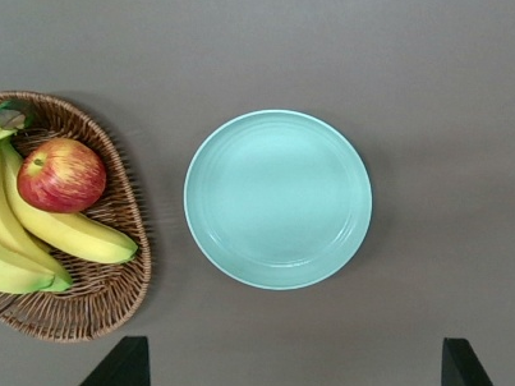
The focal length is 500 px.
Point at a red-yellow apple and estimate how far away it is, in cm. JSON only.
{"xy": [61, 178], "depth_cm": 46.2}
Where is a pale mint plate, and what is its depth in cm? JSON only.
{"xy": [277, 187], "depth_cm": 53.8}
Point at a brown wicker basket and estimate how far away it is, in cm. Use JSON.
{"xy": [107, 293], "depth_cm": 55.5}
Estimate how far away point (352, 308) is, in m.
0.575
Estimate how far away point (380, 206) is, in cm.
54.8
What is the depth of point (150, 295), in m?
0.571
